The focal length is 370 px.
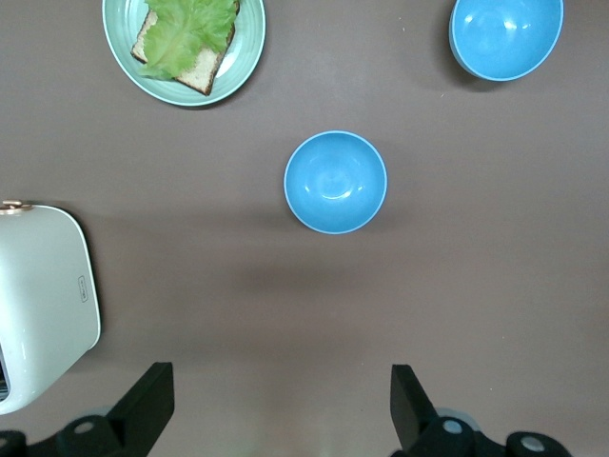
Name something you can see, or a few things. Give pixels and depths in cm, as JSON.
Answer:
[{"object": "white appliance", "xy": [43, 300], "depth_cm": 43.8}, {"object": "brown bench", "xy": [476, 287], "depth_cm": 58.0}, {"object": "green plate", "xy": [243, 52], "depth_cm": 47.9}, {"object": "lettuce leaf", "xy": [188, 29], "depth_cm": 44.7}, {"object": "blue bowl", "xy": [335, 182], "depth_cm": 51.4}]

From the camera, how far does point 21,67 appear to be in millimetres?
485

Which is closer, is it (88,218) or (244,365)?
(88,218)

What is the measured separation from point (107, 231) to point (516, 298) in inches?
25.28

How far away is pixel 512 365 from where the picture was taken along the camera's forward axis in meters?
0.618

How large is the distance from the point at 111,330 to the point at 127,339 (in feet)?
0.089

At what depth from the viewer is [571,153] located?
53.1 cm

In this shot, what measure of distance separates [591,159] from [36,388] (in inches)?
31.46

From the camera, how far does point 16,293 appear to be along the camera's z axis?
0.399m

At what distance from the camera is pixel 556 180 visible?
54.0 cm

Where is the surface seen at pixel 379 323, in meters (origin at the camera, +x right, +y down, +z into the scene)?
(0.115, 0.145, 0.592)

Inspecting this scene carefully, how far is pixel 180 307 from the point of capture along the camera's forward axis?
57.7cm

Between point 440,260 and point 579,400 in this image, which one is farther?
point 579,400

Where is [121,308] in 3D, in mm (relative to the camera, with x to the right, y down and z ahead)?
(-292, 120, 575)

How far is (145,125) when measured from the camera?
507 mm

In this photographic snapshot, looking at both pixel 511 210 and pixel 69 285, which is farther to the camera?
pixel 511 210

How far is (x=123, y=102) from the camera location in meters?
0.499

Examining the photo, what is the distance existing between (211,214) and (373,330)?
313 millimetres
